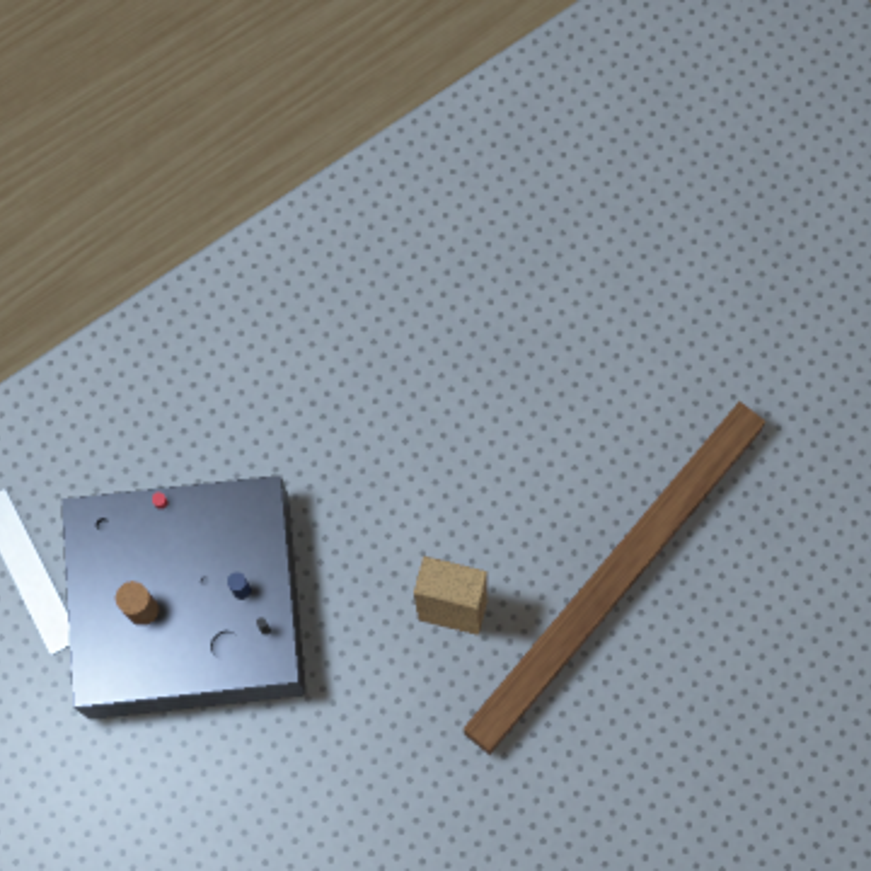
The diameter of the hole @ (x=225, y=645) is 1.6 cm.
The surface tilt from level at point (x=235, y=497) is 0 deg.
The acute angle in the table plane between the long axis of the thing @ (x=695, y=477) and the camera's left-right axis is 50 deg.
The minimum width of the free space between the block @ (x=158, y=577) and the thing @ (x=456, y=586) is 6.5 cm.
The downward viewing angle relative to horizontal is 74 deg.
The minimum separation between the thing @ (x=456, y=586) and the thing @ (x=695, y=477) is 2.8 cm.
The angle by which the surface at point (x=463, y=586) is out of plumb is 90 deg.
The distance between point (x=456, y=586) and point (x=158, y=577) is 16.2 cm.
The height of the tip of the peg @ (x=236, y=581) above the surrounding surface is 2.4 cm.
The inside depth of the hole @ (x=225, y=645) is 0.6 cm.
